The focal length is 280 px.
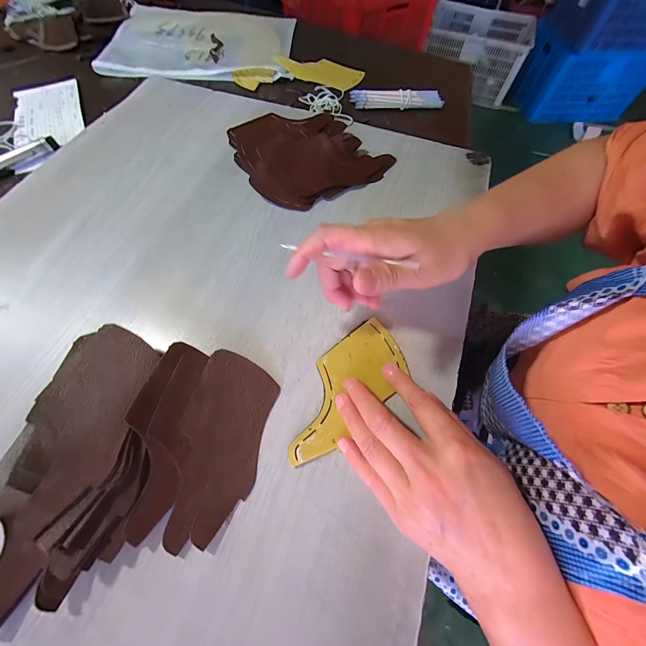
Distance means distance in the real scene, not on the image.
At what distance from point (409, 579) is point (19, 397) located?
35.0cm

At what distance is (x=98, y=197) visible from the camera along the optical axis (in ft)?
1.169

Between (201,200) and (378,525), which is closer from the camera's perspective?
(378,525)

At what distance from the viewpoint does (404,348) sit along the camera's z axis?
0.911 feet

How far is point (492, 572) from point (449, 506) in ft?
0.145

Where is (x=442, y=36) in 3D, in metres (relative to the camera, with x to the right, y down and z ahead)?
(0.709, -1.695, 1.661)

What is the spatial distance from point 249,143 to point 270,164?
45mm

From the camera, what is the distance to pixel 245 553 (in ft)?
0.669

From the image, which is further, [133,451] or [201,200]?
[201,200]

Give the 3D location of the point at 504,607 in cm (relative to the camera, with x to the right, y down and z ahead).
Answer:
(10.9, 17.1, 16.8)

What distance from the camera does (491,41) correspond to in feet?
5.422

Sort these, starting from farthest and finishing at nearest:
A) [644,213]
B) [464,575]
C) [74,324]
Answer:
[74,324], [644,213], [464,575]

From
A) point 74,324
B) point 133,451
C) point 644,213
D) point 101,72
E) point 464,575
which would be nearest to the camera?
point 464,575

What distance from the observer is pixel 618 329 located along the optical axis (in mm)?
195

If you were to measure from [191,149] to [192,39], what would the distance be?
13.61 inches

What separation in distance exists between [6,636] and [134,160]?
47.7 cm

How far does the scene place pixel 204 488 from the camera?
216 millimetres

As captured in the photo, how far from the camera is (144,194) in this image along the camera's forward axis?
1.204 ft

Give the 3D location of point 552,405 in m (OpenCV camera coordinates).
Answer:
(0.175, 0.063, 0.214)

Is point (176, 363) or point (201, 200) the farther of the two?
point (201, 200)

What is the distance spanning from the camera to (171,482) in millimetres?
213

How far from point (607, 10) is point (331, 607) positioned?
250.6cm

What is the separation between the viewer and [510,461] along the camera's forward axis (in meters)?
0.234
